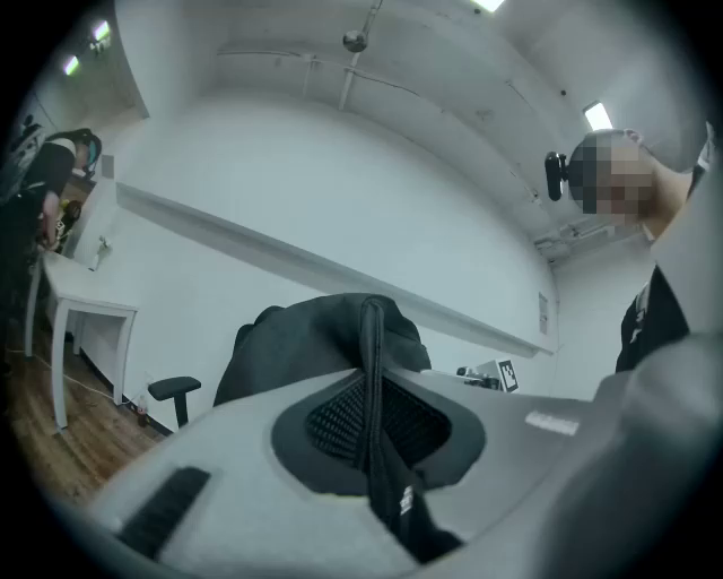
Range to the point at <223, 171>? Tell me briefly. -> Approximately 82.1 centimeters.
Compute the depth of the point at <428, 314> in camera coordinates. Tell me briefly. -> Somewhere near 120.6 centimeters.
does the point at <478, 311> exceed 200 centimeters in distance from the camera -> nope
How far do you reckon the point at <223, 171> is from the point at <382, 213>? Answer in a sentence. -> They're about 115.0 centimeters apart.
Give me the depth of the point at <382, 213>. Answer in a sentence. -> It's 112.1 centimeters away.
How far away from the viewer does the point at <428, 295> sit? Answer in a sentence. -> The point at <428, 295> sits about 111.0 centimeters away.
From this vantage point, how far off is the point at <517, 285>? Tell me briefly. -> About 156.5 centimeters from the camera.
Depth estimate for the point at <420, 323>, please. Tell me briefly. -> 117.1 centimeters from the camera.
